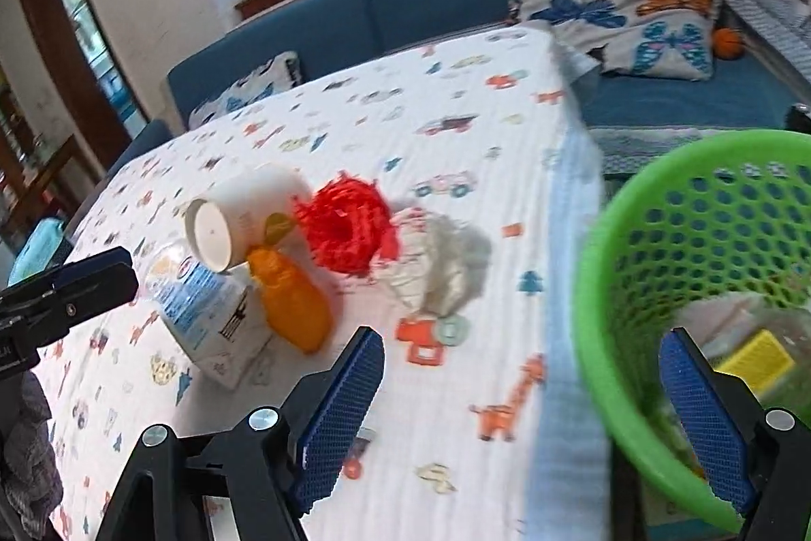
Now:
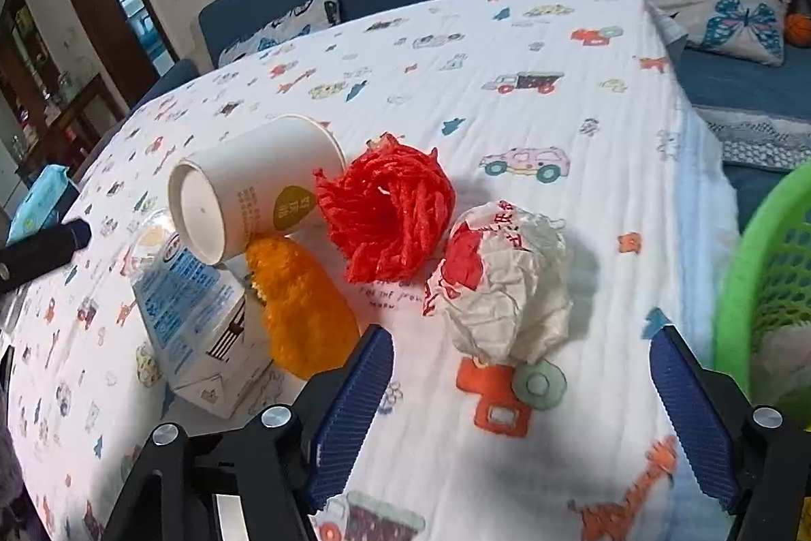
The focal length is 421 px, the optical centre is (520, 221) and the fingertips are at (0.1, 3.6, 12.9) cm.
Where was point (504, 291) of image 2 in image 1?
[415, 260]
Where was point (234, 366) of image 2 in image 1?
[238, 346]
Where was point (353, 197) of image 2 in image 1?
[319, 215]
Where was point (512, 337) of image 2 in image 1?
[424, 292]
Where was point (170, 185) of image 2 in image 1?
[183, 219]
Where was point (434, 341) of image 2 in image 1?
[380, 309]
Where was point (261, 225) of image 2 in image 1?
[256, 239]
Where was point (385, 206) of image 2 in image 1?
[343, 222]
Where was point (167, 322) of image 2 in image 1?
[185, 318]
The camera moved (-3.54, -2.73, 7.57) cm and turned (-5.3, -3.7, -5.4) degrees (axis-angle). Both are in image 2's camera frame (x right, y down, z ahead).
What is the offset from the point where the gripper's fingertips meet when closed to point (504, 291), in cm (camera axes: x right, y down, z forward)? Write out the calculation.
In image 1: (415, 260)
Lens distortion: small
Corrected for the turn = (415, 260) rotated by (5.3, 3.7, 5.4) degrees = (442, 212)
Shift in y = 212 − 291 = -79 px
Pixels from centre = 212 − 221 = -9 px
Depth = (focal length × move down − pixels from centre × move ahead) ÷ shift = (421 × (-2.73) − (-9) × 7.57) ÷ (-79) = (-1149.33 − (-68.13)) ÷ (-79) = -1081.2 ÷ (-79) = 13.7 cm
Right of the camera = (x − centre x) × depth ÷ focal length = (504 − 520) × 13.7 ÷ 421 = -0.5 cm
Down from the camera = (y − centre y) × depth ÷ focal length = (291 − 221) × 13.7 ÷ 421 = 2.3 cm
From the fingertips = (right, down, depth) − fingertips = (-0.5, 2.3, 13.7) − (0.1, 3.6, 12.9) = (-0.6, -1.3, 0.8) cm
Is that point where the fingertips would close? maybe
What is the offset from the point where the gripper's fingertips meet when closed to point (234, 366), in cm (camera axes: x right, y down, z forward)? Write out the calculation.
In image 1: (238, 346)
Lens distortion: too large to triangulate
Depth ≈ 15.7 cm
Right of the camera ≈ -13.6 cm
Down from the camera ≈ 6.9 cm
From the fingertips = (right, down, depth) − fingertips = (-13.6, 6.9, 15.7) − (0.1, 3.6, 12.9) = (-13.7, 3.3, 2.8) cm
Is that point where the fingertips would close? no
